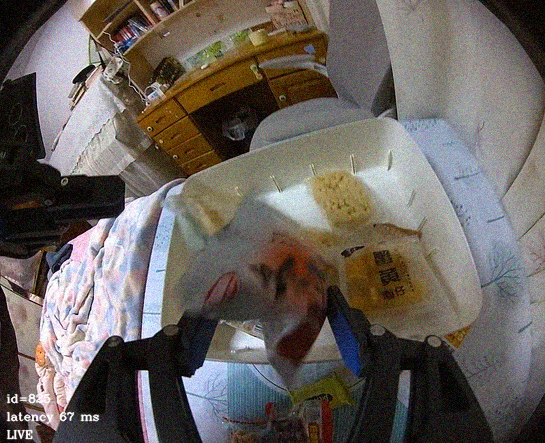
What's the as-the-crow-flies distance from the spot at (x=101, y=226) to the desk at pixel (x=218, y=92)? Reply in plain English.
About 923 mm, straight-line.
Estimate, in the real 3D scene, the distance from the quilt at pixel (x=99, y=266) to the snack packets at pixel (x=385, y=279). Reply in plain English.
Around 1038 mm, point to point.
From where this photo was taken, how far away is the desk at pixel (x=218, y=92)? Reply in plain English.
Its depth is about 885 mm.
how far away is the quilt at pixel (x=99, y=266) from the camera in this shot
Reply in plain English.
Roughly 690 mm.
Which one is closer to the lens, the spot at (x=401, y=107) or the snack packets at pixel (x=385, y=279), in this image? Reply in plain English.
The snack packets at pixel (x=385, y=279) is nearer the lens.
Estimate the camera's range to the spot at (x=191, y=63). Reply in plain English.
1050 mm from the camera.
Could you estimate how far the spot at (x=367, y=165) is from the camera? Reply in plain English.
About 274 mm from the camera.
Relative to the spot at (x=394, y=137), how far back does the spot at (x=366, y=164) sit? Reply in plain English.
My estimate is 63 mm.
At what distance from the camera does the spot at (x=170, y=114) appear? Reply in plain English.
970 mm, roughly.
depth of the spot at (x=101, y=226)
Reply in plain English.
798 mm.
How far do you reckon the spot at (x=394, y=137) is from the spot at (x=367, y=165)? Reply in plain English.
I'd say 68 mm.
